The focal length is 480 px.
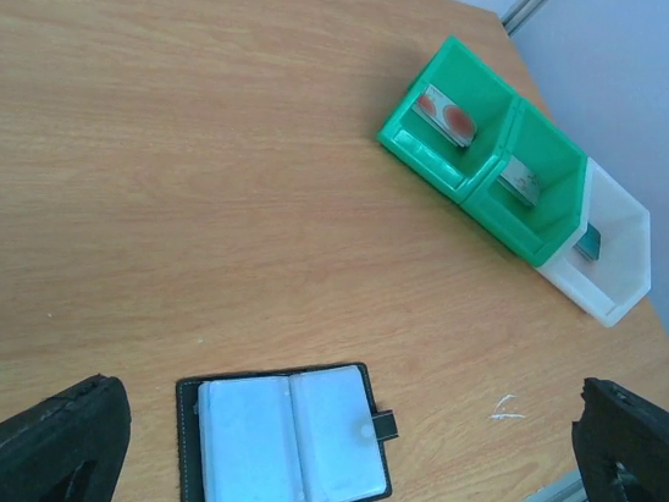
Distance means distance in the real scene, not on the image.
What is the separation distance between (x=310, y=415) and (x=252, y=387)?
1.94 inches

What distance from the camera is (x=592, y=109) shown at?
2.506ft

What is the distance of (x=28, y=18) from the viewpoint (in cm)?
40.4

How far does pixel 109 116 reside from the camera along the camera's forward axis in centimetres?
40.1

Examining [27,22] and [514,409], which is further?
[514,409]

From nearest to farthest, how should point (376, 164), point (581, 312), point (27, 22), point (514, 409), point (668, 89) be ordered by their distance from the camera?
point (27, 22)
point (514, 409)
point (376, 164)
point (581, 312)
point (668, 89)

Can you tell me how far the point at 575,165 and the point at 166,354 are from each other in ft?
1.755

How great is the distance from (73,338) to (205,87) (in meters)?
0.263

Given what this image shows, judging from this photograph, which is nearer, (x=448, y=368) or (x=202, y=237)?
(x=202, y=237)

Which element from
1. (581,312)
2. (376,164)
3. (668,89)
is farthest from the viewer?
(668,89)

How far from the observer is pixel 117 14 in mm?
450

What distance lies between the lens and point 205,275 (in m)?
0.382

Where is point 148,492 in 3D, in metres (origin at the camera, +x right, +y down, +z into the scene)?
(-0.116, 0.151, 0.304)

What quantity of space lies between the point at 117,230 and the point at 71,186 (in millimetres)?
48

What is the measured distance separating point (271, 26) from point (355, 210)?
24.7 cm

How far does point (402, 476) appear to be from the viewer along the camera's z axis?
38.8cm

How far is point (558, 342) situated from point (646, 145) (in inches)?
14.71

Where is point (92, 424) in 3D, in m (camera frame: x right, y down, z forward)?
(-0.042, 0.030, 0.084)

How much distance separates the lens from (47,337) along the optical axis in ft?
1.029

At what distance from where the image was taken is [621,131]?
2.391ft

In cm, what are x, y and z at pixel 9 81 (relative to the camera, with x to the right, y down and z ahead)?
(-25.4, -13.3, 37.3)

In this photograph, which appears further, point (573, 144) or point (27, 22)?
point (573, 144)

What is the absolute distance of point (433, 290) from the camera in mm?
489
